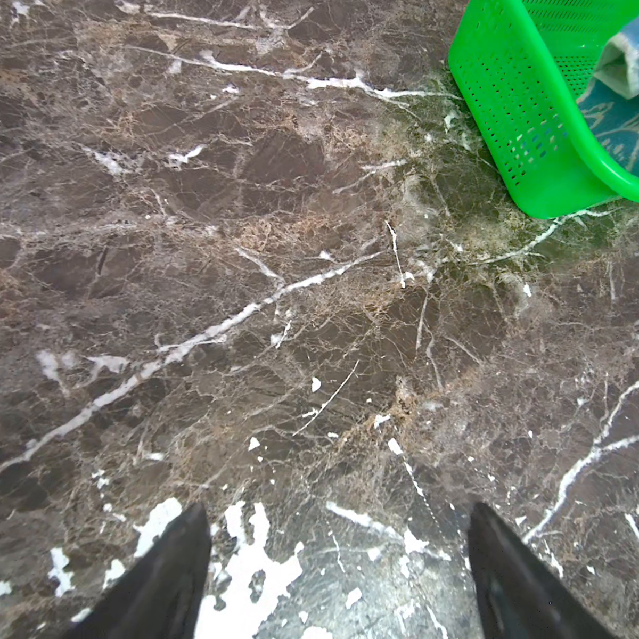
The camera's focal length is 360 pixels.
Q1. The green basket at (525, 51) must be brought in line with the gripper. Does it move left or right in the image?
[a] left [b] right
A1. a

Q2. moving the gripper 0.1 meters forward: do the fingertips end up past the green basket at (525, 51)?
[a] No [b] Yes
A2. a

